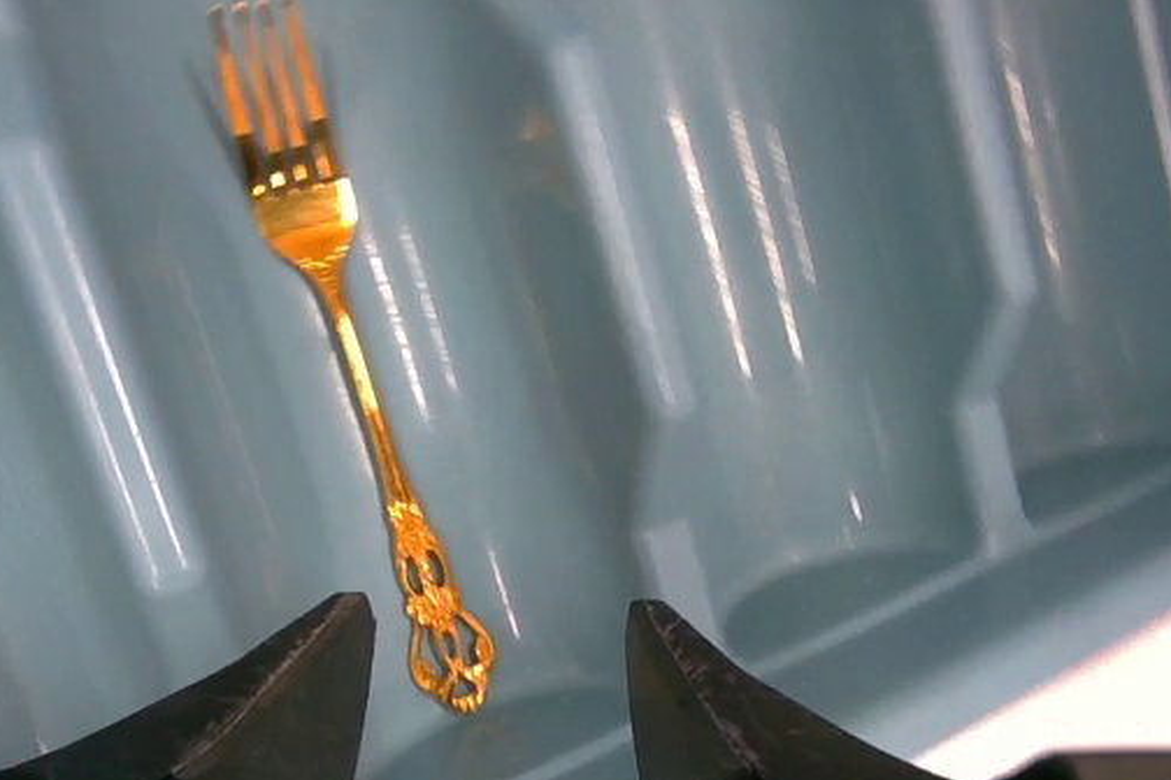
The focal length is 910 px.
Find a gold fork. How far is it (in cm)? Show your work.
Position in the image: (300, 191)
Edges: (241, 0), (460, 710)
Size in pixels = √((460 - 241)² + (710 - 0)²) = 743 px
Real size ≈ 20.9 cm
Depth = focal length × real size / size in pixels = 910 × 20.9 / 743 = 25.6 cm
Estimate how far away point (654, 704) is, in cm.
12.6
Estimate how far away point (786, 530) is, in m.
0.310
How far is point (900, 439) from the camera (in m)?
0.296
